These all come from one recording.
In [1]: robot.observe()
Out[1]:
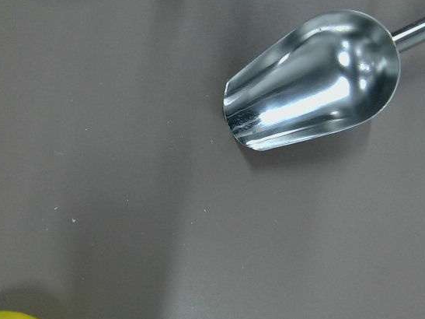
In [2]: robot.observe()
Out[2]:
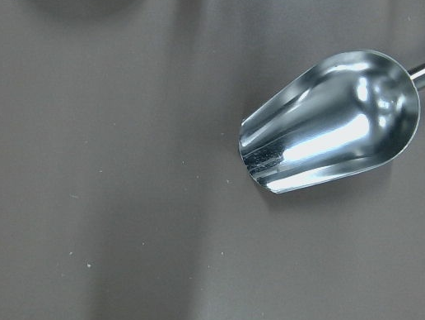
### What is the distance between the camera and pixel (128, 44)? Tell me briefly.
Depth: 361 mm.

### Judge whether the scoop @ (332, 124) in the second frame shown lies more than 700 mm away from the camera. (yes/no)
no

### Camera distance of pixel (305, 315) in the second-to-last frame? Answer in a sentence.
I'd say 324 mm.

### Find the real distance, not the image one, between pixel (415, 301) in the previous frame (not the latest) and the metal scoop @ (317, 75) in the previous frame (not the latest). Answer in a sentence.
My estimate is 227 mm.

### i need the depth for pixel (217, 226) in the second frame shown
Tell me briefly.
Close to 344 mm.

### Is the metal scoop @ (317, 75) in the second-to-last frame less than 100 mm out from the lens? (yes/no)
no

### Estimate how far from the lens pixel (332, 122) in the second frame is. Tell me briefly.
About 323 mm.

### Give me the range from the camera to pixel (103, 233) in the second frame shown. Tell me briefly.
347 mm.

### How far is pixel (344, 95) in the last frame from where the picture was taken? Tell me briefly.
About 320 mm.

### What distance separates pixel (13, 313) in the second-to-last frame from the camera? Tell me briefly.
Somewhere near 303 mm.

